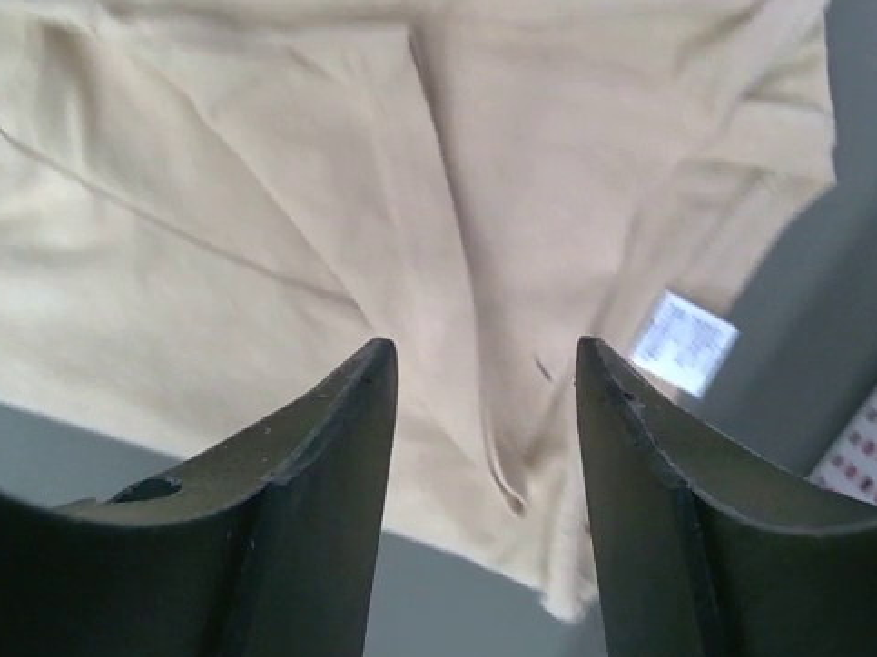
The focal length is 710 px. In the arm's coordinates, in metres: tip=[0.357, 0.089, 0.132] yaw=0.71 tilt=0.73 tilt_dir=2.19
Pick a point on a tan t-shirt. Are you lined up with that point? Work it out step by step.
Tan t-shirt: at (284, 137)
Spot straight below the gripper: (462, 259)
Gap right in the image ≈ -0.062 m
Gap up in the image ≈ 0.044 m
Image right, in the arm's axes = (cos(yaw), sin(yaw)) = (cos(0.71), sin(0.71)) = (0.758, 0.652)
Image up, in the arm's axes = (-sin(yaw), cos(yaw)) = (-0.652, 0.758)
Move = gap right · image right + gap up · image up = -0.062 · (0.758, 0.652) + 0.044 · (-0.652, 0.758) = (-0.076, -0.007) m
Goal = tip + move = (0.357, 0.089) + (-0.076, -0.007) = (0.281, 0.082) m
Length of the move = √((-0.076)² + (-0.007)²) = 0.076 m
Lined up (within 0.02 m)? 0.076 ≥ 0.02, so no
